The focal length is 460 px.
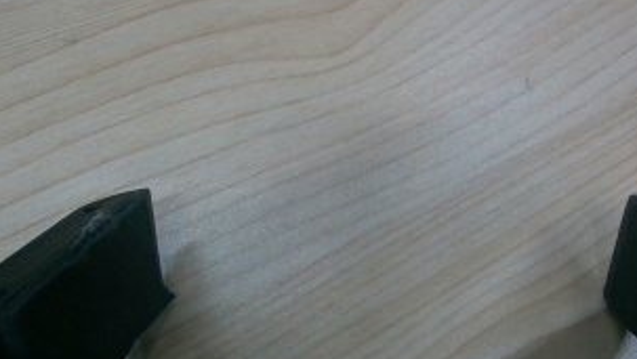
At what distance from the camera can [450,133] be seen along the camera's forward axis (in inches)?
4.38

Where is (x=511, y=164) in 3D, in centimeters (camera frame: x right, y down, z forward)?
(4.6, -0.4, 10.7)

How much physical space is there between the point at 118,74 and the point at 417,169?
0.08 meters

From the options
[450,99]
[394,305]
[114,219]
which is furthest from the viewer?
[450,99]

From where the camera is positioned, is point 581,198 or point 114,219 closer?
point 114,219

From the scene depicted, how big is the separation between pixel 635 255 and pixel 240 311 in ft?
0.24

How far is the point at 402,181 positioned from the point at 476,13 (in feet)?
0.19

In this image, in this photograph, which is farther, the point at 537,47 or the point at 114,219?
the point at 537,47

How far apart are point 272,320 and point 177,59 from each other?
0.242ft

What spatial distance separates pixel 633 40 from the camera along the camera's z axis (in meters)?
0.12

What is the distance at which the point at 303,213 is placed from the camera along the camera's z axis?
10.4 centimetres

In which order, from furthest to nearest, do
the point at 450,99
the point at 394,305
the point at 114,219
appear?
the point at 450,99, the point at 394,305, the point at 114,219

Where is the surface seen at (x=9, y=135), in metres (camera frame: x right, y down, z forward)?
(-0.076, -0.011, 0.116)

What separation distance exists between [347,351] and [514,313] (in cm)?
3.5

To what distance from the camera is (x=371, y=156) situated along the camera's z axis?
10.9 centimetres

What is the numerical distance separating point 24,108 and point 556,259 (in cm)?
13.3

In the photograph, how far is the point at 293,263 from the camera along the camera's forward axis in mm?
99

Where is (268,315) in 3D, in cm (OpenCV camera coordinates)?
(-1.0, 2.8, 9.4)

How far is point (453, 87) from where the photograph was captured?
0.12 meters

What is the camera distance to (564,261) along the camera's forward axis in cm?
9.6

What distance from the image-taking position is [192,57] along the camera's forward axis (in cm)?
12.5

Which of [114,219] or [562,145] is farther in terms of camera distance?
[562,145]

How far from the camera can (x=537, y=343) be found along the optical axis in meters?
0.09
